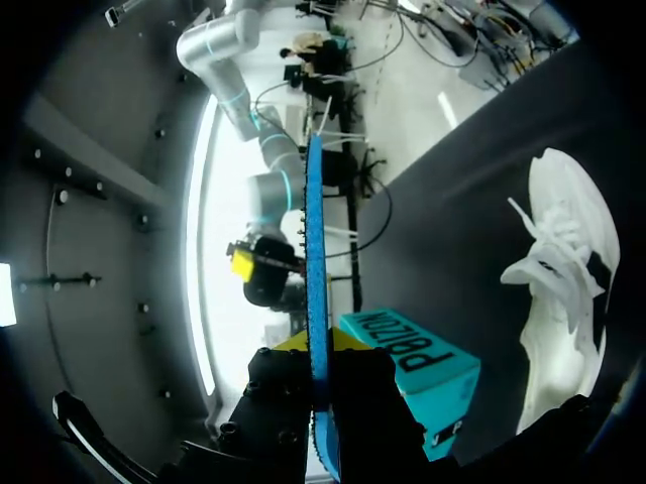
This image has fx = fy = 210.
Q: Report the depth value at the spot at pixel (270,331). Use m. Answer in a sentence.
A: Looking through the camera, the spot at pixel (270,331) is about 2.64 m away.
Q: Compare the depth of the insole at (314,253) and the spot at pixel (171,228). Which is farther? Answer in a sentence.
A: Of the insole at (314,253) and the spot at pixel (171,228), the one sitting further away is the spot at pixel (171,228).
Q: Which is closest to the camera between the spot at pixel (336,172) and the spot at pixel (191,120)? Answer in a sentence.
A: Looking at the spot at pixel (336,172) and the spot at pixel (191,120), what sits nearer the lens is the spot at pixel (336,172).
